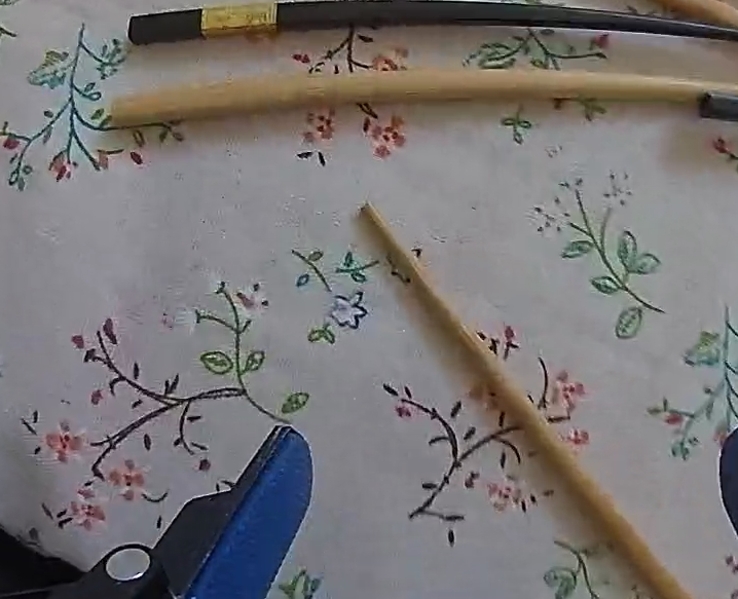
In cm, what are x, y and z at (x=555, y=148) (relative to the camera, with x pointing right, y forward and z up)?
(4.9, 16.2, 4.1)

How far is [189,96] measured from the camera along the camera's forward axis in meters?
0.15

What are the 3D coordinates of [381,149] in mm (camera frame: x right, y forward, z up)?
(3, 160, 38)

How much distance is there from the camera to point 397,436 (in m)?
0.16

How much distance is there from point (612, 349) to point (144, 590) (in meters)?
0.14

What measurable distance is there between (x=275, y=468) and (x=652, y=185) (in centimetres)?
12.7

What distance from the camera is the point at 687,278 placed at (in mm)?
165

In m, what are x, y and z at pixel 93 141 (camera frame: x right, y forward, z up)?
(-0.077, 0.156, 0.040)

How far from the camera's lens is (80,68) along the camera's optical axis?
155 mm

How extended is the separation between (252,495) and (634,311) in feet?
0.39

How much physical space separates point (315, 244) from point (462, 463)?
0.227ft

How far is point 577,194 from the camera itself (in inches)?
6.40

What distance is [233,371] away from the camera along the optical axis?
0.16 meters

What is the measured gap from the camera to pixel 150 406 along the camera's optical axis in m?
0.16

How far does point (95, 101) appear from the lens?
156mm

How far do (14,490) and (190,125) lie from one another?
0.376 feet

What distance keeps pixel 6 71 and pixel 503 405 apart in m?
0.17

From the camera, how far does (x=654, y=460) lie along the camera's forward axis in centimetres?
16.7
